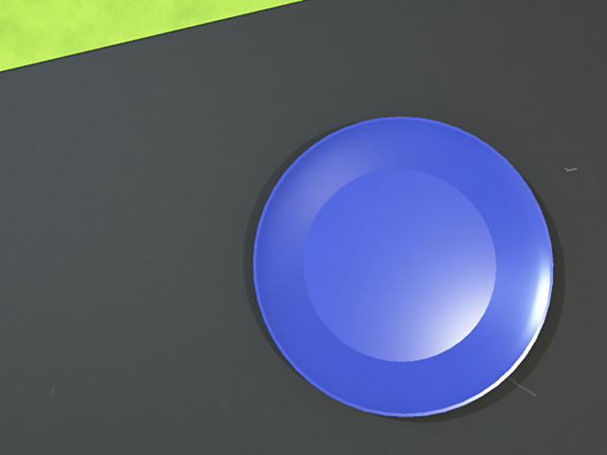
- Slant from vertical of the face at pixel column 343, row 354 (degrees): 68 degrees
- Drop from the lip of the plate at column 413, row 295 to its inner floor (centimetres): 0.9 centimetres
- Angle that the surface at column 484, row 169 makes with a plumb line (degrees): 66 degrees
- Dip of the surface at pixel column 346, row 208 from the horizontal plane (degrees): 0 degrees
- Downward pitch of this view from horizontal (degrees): 84 degrees
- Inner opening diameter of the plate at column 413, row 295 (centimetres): 12.9 centimetres
